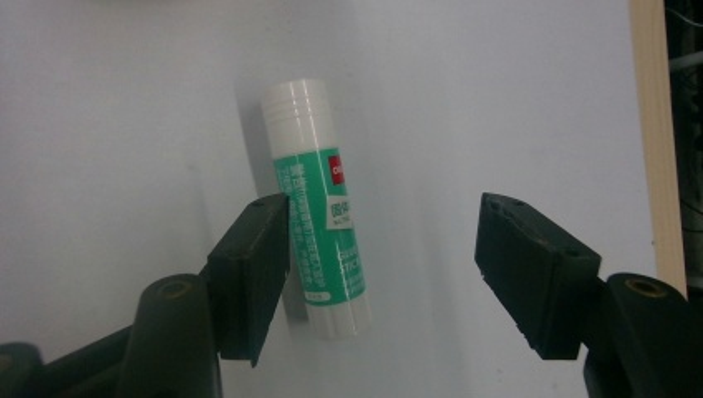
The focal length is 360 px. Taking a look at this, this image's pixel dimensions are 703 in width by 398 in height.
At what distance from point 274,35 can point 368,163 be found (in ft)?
0.21

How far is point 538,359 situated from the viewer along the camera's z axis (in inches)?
8.63

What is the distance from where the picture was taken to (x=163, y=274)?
0.13 metres

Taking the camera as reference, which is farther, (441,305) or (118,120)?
(441,305)

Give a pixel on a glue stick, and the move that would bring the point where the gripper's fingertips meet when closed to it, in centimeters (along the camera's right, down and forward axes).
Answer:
(320, 224), offset (-1.9, 0.3, 1.6)

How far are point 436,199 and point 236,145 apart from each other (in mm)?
98

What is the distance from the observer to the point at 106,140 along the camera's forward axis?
0.403 ft

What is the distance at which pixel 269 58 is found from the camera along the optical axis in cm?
14.2

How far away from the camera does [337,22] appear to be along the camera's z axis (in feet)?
0.50

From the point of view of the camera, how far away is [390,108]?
0.17 meters

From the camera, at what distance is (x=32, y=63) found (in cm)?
11.3

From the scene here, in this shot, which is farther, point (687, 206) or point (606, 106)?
point (687, 206)

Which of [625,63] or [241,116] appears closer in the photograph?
[241,116]

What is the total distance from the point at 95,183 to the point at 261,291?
0.286 feet

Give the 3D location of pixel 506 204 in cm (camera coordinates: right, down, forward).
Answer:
(3.9, 0.2, 9.1)

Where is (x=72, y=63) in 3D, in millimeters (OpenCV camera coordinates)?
(-91, -44, 117)

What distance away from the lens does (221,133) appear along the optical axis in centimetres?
13.7

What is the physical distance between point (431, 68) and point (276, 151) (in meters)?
0.09
